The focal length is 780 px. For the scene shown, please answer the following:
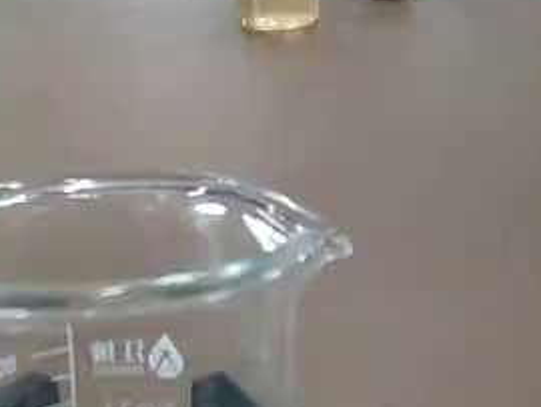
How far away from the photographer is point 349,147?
0.37 metres

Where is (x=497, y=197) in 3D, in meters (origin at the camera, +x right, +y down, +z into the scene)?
(0.085, -0.003, 0.309)

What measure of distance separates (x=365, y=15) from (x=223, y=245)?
0.57 metres

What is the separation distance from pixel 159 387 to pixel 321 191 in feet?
0.73

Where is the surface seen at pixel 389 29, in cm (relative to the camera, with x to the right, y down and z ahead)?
(9.3, -13.9, 61.7)

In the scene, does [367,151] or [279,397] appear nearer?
[279,397]

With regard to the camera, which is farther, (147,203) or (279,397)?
(147,203)

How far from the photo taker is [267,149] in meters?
0.37

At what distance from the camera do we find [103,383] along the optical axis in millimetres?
103

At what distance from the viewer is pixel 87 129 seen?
41.5 centimetres

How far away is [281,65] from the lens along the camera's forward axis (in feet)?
1.72

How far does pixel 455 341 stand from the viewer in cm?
22.2

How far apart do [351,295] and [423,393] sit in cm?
4.9

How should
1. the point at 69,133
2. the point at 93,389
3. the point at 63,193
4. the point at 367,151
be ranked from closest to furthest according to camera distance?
the point at 93,389, the point at 63,193, the point at 367,151, the point at 69,133

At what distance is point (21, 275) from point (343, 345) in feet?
0.35

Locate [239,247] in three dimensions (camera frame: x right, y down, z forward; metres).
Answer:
(-0.006, 0.008, 0.142)

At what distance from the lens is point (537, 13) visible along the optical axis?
640 mm

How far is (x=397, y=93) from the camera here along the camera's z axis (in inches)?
17.59

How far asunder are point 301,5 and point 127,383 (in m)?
0.56

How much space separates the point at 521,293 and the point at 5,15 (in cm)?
71.9

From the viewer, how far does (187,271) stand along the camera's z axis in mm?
145

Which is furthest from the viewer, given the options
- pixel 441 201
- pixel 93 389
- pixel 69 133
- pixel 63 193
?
pixel 69 133

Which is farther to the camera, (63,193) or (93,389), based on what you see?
(63,193)
